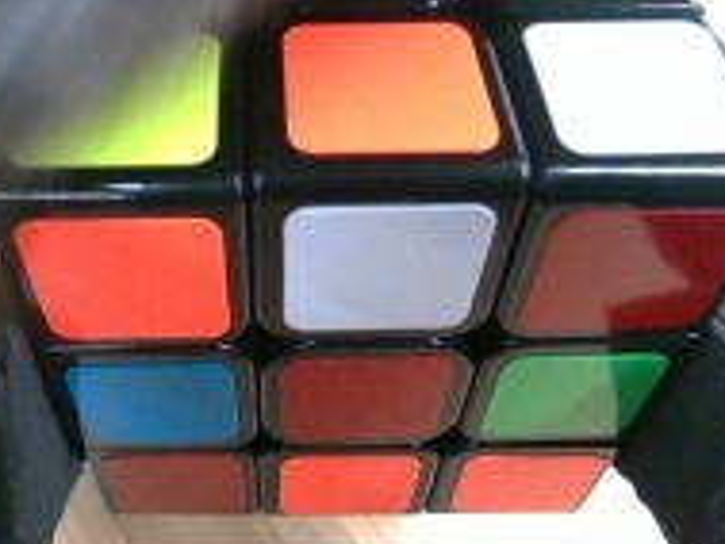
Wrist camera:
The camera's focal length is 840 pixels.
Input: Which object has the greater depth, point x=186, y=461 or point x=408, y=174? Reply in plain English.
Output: That would be point x=186, y=461.
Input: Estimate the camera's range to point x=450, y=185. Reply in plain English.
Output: I'd estimate 6.3cm.
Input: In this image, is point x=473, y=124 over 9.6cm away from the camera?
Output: No.
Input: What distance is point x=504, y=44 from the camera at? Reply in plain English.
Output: Close to 7.0cm.
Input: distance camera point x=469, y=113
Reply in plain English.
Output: Point x=469, y=113 sits about 6.5cm away.
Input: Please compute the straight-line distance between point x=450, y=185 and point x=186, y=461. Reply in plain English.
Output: Around 4.4cm.
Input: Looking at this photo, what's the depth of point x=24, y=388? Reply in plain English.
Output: That's 7.2cm.
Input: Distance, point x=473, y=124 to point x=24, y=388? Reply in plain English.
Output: That's roughly 4.5cm.
